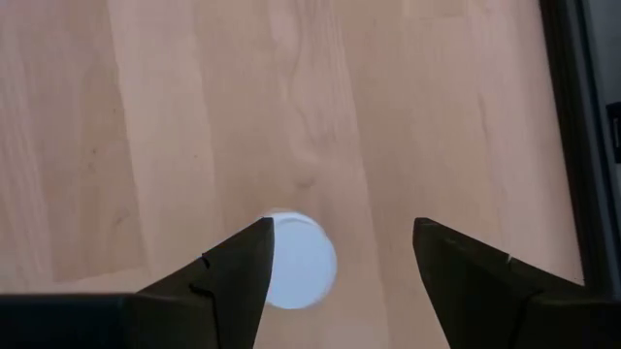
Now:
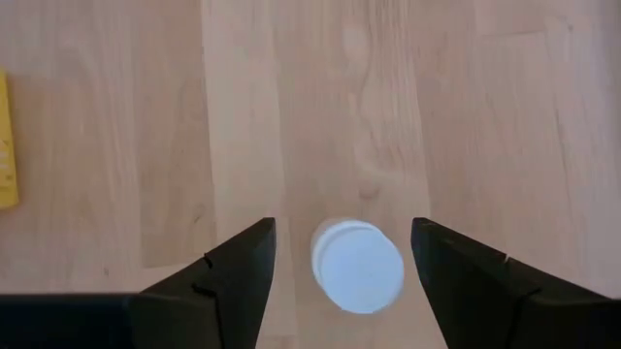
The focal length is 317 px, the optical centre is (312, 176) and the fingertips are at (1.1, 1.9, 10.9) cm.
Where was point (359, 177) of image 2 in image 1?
[294, 168]
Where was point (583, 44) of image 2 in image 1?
[499, 28]
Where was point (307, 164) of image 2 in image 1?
[238, 156]
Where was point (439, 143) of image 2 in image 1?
[373, 130]
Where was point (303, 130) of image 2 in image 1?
[232, 120]
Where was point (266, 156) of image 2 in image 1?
[193, 150]
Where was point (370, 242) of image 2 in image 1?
[302, 234]
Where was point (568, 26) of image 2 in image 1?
[486, 10]
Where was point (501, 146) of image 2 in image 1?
[431, 131]
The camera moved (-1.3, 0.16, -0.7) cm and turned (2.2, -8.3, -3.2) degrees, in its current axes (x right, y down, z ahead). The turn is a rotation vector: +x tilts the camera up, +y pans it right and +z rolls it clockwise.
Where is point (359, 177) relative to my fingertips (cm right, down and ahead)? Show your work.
Match in image 1: (294, 168)
Lens distortion: small
Corrected for the turn = (294, 168) rotated by (-2.2, 8.3, 3.2) degrees = (340, 180)
Parallax in x = 340 - 359 = -19 px
Pixels from centre = 340 - 312 = 28 px
Depth = (focal length * move right - pixels from centre * move ahead) / parallax = (317 * (-1.3) - 28 * (-0.7)) / (-19) = (-412.1 - (-19.6)) / (-19) = -392.5 / (-19) = 20.7 cm
Right of the camera = (x - centre x) * depth / focal length = (359 - 312) * 20.7 / 317 = 3.1 cm
Down from the camera = (y - centre y) * depth / focal length = (177 - 176) * 20.7 / 317 = 0.1 cm
Offset = (right, down, depth) - fingertips = (3.1, 0.1, 20.7) - (1.1, 1.9, 10.9) = (2.0, -1.8, 9.8) cm
Would the fingertips close on that exact spot? no
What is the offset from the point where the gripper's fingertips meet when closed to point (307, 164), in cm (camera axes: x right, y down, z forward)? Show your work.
Match in image 1: (238, 156)
Lens distortion: small
Corrected for the turn = (238, 156) rotated by (-2.2, 8.3, 3.2) degrees = (286, 166)
Parallax in x = 286 - 307 = -21 px
Pixels from centre = 286 - 312 = -26 px
Depth = (focal length * move right - pixels from centre * move ahead) / parallax = (317 * (-1.3) - (-26) * (-0.7)) / (-21) = (-412.1 - 18.2) / (-21) = -430.3 / (-21) = 20.5 cm
Right of the camera = (x - centre x) * depth / focal length = (307 - 312) * 20.5 / 317 = -0.3 cm
Down from the camera = (y - centre y) * depth / focal length = (164 - 176) * 20.5 / 317 = -0.8 cm
Offset = (right, down, depth) - fingertips = (-0.3, -0.8, 20.5) - (1.1, 1.9, 10.9) = (-1.4, -2.7, 9.6) cm
Would the fingertips close on that exact spot? no
